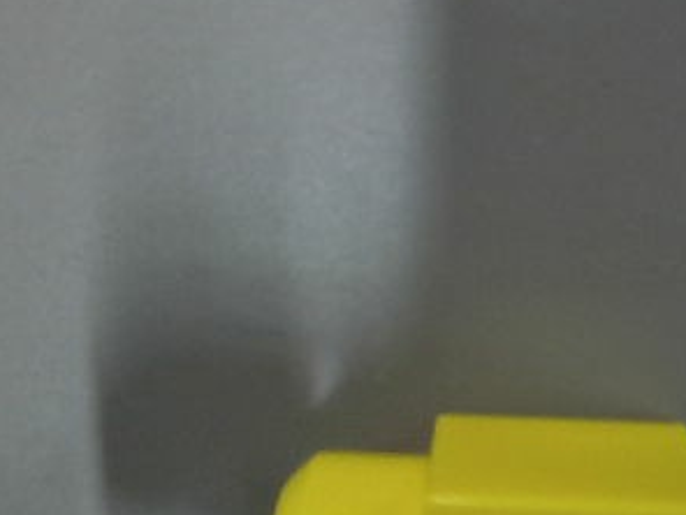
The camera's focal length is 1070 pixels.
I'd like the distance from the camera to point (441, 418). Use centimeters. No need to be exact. Approximately 16 centimeters.
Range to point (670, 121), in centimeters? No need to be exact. Approximately 15 centimeters.
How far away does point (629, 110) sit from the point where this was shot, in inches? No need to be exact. Approximately 6 inches.
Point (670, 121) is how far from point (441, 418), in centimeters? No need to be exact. Approximately 5 centimeters.
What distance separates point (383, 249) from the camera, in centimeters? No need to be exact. Approximately 16 centimeters.
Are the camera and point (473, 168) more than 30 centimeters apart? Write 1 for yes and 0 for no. 0
